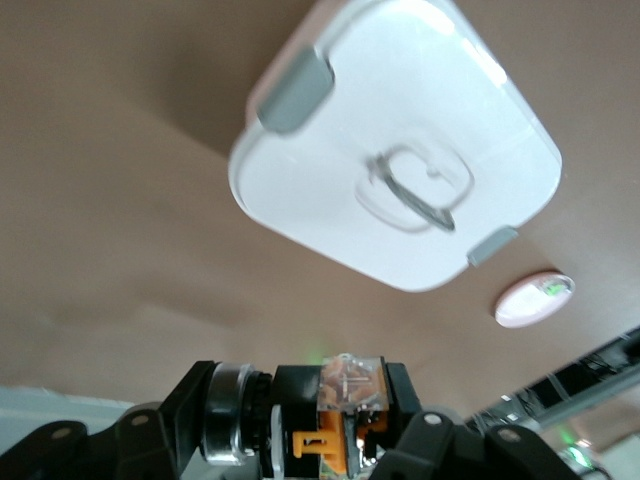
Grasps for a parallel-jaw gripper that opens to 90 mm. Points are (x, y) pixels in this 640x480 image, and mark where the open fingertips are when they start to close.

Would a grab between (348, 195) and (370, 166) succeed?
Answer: No

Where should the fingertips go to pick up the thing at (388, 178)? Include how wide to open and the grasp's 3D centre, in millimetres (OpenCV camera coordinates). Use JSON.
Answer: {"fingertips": [[407, 210], [427, 190]], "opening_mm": 27, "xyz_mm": [92, -43, 379]}

